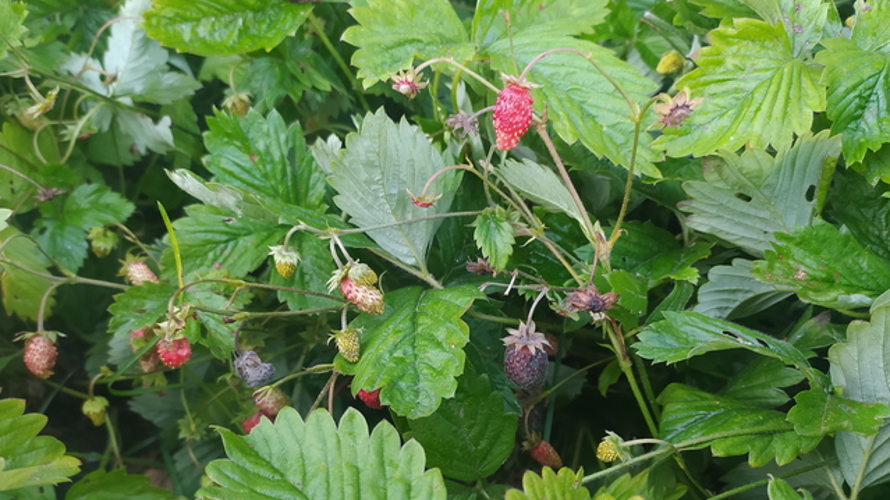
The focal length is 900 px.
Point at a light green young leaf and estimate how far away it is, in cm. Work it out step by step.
Pixel: (747, 92)
Edges: (663, 149), (795, 57)
Size in pixels = √((795 − 663)² + (149 − 57)²) = 161 px
Physical size ≈ 3.7 cm
Depth = focal length × physical size ÷ size in pixels = 900 × 3.7 ÷ 161 = 20.7 cm
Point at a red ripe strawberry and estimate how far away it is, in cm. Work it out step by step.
Pixel: (513, 113)
Edges: (506, 149), (517, 80)
Size in pixels = √((517 − 506)² + (149 − 80)²) = 70 px
Physical size ≈ 1.5 cm
Depth = focal length × physical size ÷ size in pixels = 900 × 1.5 ÷ 70 = 19.3 cm
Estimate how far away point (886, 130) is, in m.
0.20
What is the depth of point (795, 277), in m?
0.20
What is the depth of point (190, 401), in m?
0.27
